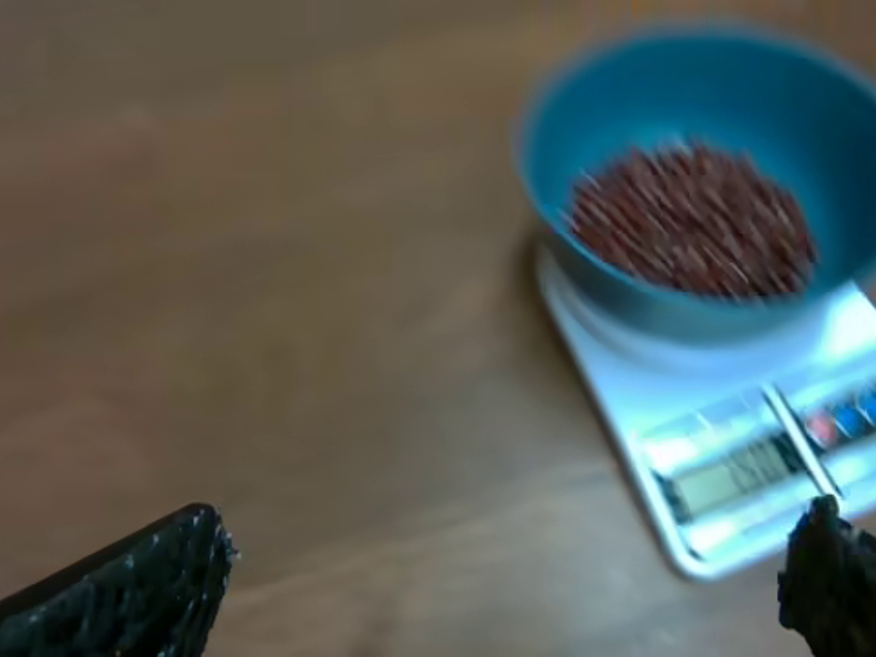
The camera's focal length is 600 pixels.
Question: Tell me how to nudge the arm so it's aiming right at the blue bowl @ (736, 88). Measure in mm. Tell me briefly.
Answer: 115 mm to the right and 50 mm up.

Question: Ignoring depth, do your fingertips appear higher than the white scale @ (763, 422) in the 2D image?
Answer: No.

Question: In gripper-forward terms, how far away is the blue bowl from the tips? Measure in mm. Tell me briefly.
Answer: The blue bowl is 264 mm ahead.

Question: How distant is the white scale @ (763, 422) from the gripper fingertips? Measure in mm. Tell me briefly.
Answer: 218 mm in a straight line.

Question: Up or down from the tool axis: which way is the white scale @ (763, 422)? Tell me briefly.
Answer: Move down.

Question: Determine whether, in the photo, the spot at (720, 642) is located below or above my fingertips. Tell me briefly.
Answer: The spot at (720, 642) appears below the fingertips in the photo.

